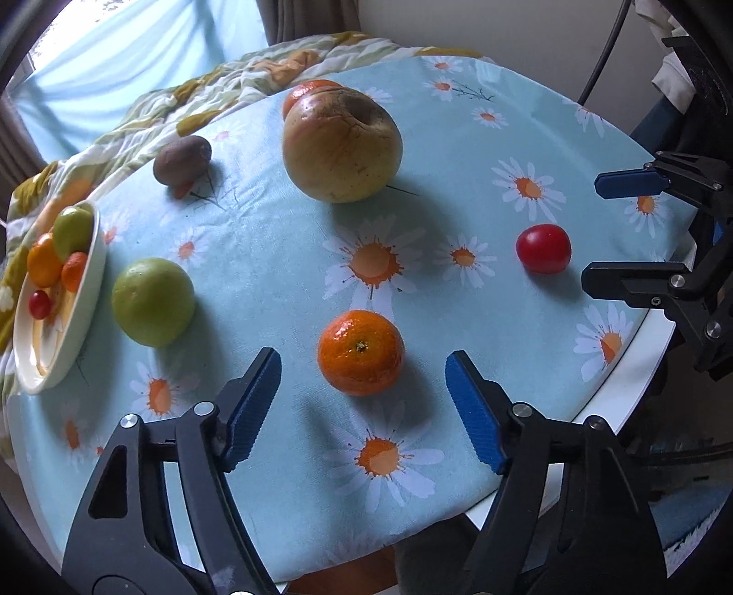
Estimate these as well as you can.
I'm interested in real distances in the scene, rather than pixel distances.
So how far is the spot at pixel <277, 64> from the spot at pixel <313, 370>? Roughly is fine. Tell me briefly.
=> Estimated: 911 millimeters.
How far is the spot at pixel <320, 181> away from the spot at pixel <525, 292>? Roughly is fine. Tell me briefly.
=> Roughly 128 millimeters.
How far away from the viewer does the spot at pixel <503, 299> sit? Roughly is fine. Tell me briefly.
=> Maybe 141 millimeters.
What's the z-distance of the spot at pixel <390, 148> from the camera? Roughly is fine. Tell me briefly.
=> Depth: 136 millimeters.
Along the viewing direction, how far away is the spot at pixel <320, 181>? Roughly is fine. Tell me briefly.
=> Approximately 137 millimeters.
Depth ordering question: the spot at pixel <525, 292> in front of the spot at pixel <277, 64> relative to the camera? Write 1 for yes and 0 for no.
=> 1
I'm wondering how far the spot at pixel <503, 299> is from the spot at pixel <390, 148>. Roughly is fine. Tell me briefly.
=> 101 millimeters
